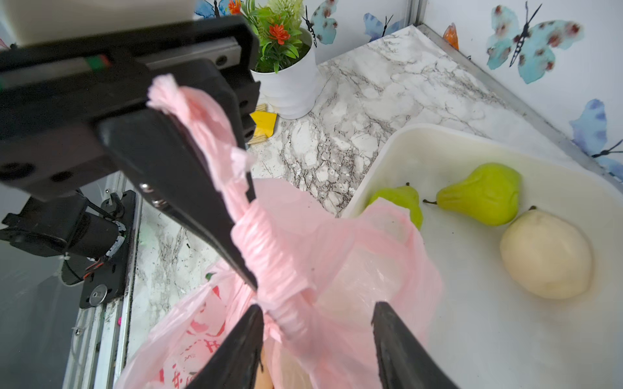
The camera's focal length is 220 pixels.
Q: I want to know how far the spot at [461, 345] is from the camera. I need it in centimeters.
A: About 24.4 cm
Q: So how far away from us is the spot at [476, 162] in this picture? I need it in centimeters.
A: About 29.7 cm
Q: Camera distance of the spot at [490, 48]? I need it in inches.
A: About 16.5 in
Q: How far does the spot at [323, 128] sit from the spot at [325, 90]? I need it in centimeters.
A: About 10.4 cm
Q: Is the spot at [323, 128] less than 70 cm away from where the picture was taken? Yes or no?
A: Yes
